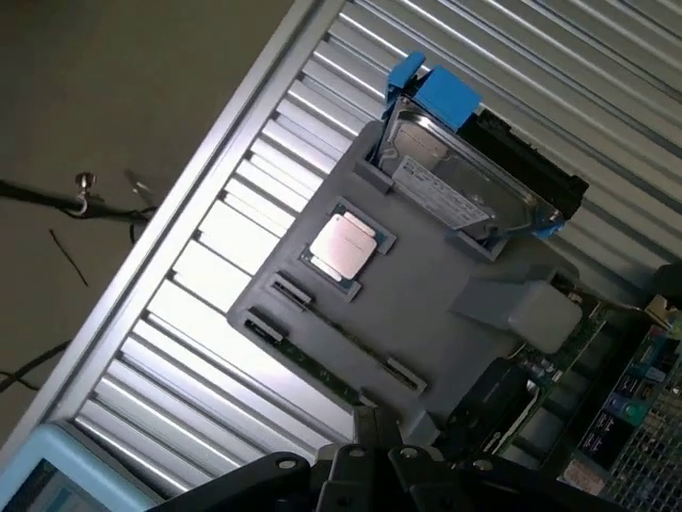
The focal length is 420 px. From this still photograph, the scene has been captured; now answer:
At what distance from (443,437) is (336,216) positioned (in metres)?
0.18

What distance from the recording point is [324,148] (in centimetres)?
35.5

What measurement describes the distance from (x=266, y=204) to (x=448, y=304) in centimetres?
17.1

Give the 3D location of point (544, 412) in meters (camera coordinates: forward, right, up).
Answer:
(0.349, 0.171, -0.127)

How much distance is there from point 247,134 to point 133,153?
104.0 cm

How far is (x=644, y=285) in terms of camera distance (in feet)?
1.15

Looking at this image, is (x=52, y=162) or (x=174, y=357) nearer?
(x=174, y=357)

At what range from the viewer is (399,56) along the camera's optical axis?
35.7cm

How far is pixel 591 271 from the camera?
353 millimetres

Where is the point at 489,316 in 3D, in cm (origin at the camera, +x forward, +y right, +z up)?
(24.5, 8.7, -3.2)

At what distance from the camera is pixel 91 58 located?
1.25 metres

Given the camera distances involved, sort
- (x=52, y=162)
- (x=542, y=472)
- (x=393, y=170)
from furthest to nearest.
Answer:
(x=52, y=162) > (x=542, y=472) > (x=393, y=170)

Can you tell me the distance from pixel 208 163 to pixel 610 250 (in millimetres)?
348

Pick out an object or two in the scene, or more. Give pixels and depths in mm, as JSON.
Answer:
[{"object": "grey holder", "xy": [427, 292], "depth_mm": 343}, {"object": "slatted table", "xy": [203, 255], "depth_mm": 351}, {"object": "hard drive", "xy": [458, 182], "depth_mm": 232}, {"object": "processor", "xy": [341, 248], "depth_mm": 329}]

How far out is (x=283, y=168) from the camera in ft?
1.16

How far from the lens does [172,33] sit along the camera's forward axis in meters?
1.24

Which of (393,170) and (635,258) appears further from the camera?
(635,258)

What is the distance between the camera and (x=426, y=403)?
0.34 meters
